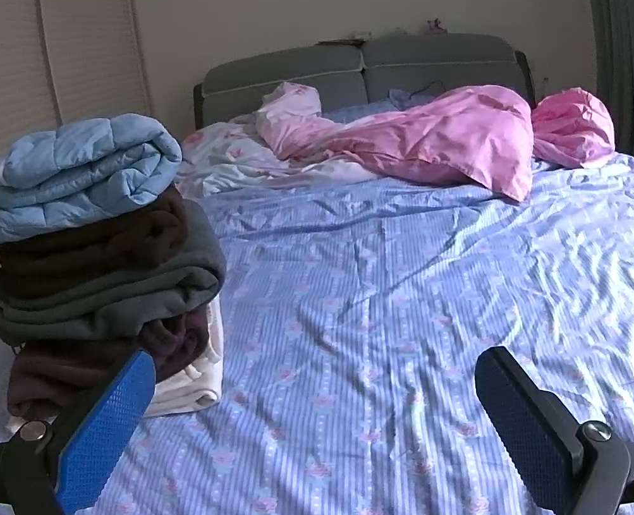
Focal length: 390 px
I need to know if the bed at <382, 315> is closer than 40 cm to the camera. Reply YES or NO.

NO.

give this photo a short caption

folded stack on an unmade bed

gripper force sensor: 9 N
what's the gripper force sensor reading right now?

the gripper force sensor reads 9 N.

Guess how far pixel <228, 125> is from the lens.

134.6 cm.

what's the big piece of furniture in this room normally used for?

it's a bed, so it's used for sleeping on.

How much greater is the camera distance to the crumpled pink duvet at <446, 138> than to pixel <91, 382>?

44.1 cm.

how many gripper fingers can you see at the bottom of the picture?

two

